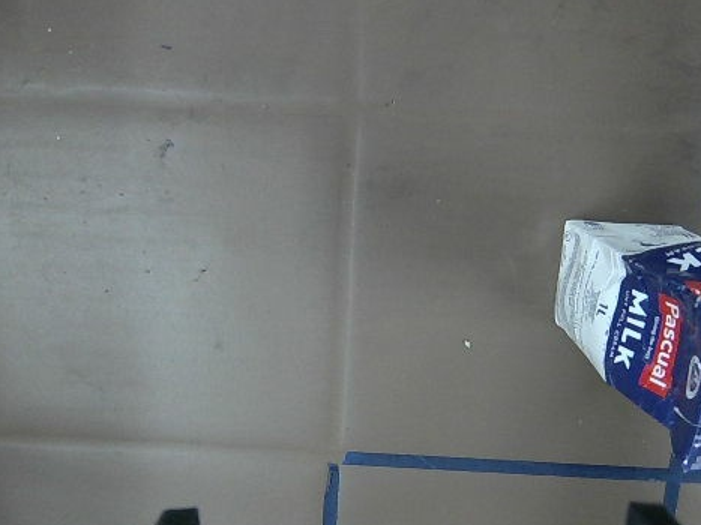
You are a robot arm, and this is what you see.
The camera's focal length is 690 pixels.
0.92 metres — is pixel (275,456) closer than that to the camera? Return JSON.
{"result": true}
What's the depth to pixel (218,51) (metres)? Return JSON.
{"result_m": 0.434}
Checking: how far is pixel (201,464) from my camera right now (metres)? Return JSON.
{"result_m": 0.494}
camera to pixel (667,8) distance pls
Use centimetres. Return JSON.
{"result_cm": 41.8}
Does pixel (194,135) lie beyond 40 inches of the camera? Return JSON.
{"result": false}
